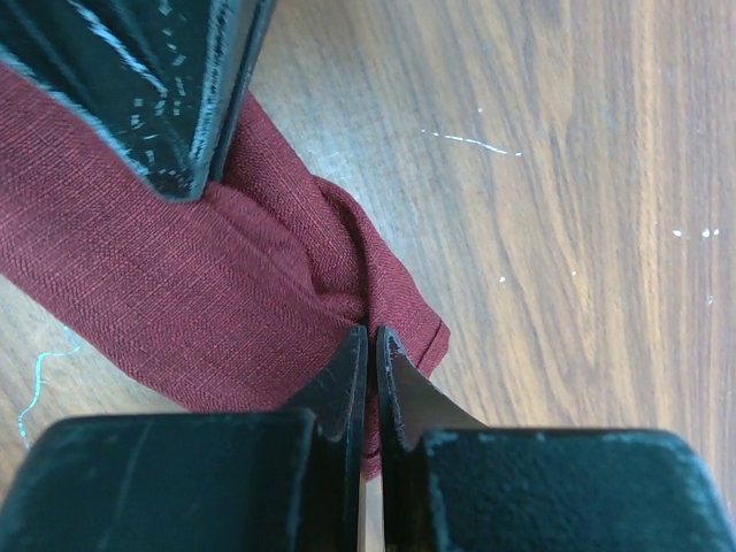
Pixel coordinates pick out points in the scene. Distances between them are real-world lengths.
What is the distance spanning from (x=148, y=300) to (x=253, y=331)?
3.3 centimetres

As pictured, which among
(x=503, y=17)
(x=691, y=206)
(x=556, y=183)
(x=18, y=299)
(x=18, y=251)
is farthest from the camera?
(x=691, y=206)

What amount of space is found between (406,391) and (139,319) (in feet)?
0.299

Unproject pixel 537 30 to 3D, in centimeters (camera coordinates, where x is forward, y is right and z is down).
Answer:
(17.3, 6.2, -9.8)

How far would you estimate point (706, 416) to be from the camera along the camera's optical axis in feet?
0.856

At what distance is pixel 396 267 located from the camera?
16.7cm

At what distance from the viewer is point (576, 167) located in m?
0.193

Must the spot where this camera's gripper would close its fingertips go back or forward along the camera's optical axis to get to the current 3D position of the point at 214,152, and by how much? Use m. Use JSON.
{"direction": "back", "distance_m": 0.035}

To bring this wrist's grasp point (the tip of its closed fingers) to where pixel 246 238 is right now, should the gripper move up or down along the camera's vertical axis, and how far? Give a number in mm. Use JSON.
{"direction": "up", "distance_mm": 32}

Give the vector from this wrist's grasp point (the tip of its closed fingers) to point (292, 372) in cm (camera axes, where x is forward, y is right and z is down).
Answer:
(0.7, -2.8, 1.3)

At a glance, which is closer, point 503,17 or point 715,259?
point 503,17

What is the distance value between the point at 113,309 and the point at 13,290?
4.0cm

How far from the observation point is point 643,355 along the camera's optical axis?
0.765 ft

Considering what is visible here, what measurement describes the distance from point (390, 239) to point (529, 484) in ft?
0.488

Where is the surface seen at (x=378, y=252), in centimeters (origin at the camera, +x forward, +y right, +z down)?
(16.1, 0.1, -1.1)

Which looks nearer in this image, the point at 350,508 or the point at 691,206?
the point at 350,508

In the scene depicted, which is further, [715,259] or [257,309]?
[715,259]

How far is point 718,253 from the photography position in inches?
9.10

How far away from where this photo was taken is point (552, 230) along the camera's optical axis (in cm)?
19.8

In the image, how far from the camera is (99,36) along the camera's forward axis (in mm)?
83

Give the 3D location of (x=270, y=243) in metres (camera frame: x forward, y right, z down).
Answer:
(0.146, -0.034, -0.013)

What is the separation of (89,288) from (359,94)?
0.107 meters

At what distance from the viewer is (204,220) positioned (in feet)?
0.445

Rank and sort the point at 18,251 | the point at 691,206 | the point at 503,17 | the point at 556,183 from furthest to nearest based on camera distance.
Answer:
1. the point at 691,206
2. the point at 556,183
3. the point at 503,17
4. the point at 18,251

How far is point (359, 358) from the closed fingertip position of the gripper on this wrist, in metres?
0.034

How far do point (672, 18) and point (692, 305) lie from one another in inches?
5.43

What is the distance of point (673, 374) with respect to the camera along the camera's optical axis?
0.798 feet
